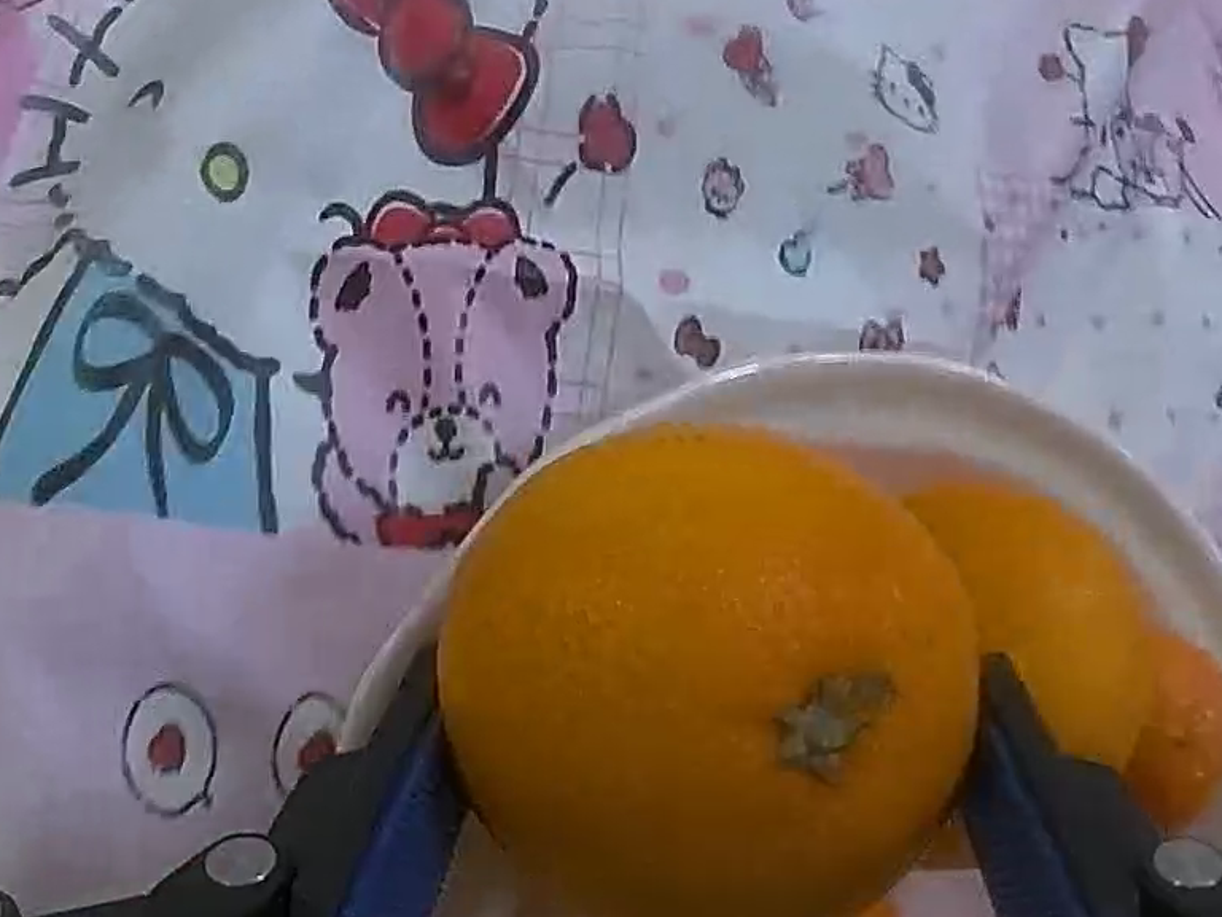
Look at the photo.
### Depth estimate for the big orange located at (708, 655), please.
3.4 in

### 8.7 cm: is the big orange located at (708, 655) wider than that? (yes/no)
no

